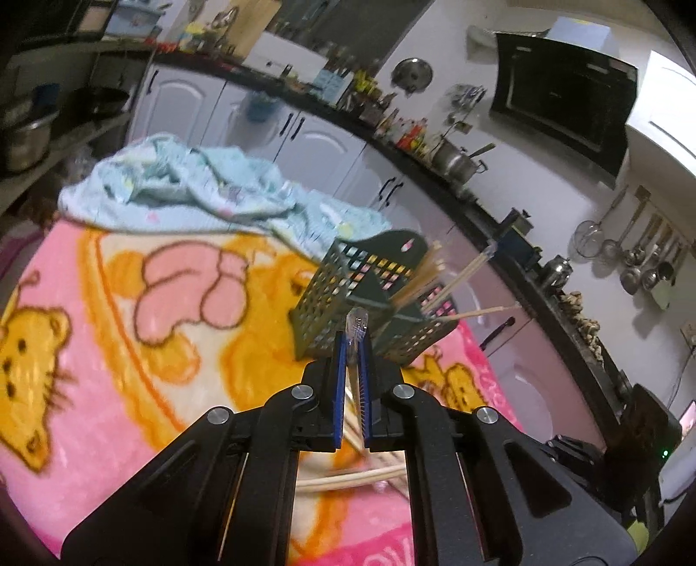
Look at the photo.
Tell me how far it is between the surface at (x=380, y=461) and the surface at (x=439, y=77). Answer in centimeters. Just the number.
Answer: 227.9
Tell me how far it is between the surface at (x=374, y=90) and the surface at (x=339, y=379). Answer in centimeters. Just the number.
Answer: 196.2
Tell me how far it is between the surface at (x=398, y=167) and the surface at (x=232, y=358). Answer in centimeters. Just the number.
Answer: 106.4
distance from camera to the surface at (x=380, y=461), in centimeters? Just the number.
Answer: 23.3
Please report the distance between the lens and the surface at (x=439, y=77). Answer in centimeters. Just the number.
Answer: 156.0
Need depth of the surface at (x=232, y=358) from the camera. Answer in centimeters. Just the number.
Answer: 24.0
